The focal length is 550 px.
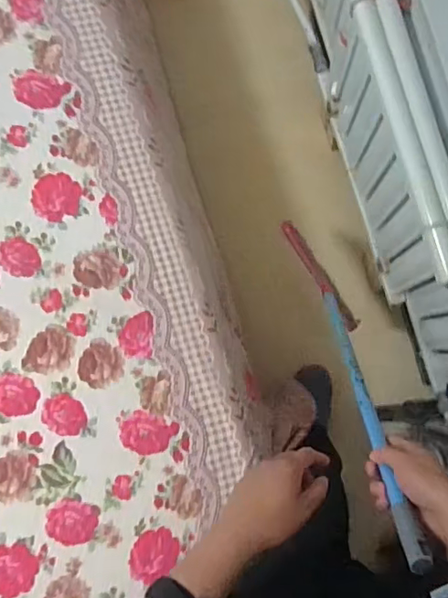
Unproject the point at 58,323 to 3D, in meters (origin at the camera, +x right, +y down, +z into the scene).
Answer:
(-0.268, 0.040, 0.965)

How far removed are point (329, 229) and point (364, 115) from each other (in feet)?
1.240

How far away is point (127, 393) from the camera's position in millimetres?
942

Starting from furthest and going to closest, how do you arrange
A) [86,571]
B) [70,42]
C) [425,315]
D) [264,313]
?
1. [264,313]
2. [425,315]
3. [70,42]
4. [86,571]

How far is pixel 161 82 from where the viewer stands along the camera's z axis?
1286mm

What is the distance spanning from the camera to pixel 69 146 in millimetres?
991

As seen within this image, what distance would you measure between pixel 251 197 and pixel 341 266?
33.0cm

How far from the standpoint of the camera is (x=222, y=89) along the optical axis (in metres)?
1.609

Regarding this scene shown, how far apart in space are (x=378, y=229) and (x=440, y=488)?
81.8 cm

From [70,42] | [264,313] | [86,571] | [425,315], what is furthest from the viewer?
[264,313]

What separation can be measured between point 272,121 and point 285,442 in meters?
0.900

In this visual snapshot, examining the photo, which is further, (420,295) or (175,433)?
(420,295)

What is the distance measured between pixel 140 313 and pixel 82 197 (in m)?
0.223

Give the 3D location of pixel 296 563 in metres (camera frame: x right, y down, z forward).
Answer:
(0.098, 0.339, 0.699)

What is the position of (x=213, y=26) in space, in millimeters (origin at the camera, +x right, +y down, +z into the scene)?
(-19, -798, 1621)

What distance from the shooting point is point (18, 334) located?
3.164ft

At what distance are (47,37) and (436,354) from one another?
102.9cm

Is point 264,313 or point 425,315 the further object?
point 264,313

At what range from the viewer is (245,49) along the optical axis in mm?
1592

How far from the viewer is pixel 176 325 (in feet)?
3.138

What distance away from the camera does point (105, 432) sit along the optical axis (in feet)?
3.065

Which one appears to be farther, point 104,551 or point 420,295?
point 420,295

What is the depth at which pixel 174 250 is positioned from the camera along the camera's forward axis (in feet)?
3.179
